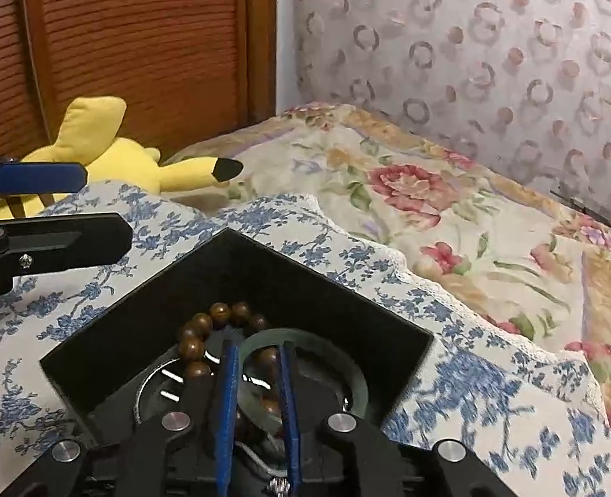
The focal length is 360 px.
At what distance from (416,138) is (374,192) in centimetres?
45.8

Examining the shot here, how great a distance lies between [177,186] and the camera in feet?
2.04

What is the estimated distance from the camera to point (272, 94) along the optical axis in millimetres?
1984

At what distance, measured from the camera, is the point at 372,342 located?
0.557 ft

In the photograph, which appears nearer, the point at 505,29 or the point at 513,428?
the point at 513,428

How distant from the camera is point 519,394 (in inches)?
7.21

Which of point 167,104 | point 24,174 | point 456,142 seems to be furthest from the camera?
point 456,142

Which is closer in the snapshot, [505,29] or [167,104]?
[167,104]

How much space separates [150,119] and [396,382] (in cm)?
98.2

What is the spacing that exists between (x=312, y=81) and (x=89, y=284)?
6.902 feet

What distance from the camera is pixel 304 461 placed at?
0.07 metres

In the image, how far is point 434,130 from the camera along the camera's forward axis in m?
1.81

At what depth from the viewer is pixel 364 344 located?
0.17 metres

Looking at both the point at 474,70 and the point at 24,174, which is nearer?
the point at 24,174

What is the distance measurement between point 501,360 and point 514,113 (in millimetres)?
1525

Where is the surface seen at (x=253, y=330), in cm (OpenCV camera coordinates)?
(-3.0, 4.9, 20.7)

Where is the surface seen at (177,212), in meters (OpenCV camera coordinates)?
(-0.115, -0.034, 0.308)

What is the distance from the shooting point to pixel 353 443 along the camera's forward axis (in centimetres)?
6.9

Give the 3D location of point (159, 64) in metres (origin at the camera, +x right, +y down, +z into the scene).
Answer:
(-0.389, -0.524, 0.842)

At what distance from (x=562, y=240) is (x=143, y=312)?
1.07 meters

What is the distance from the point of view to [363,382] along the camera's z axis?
0.17 meters

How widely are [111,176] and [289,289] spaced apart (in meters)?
0.50

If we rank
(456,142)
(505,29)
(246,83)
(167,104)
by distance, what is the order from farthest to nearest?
(456,142), (505,29), (246,83), (167,104)
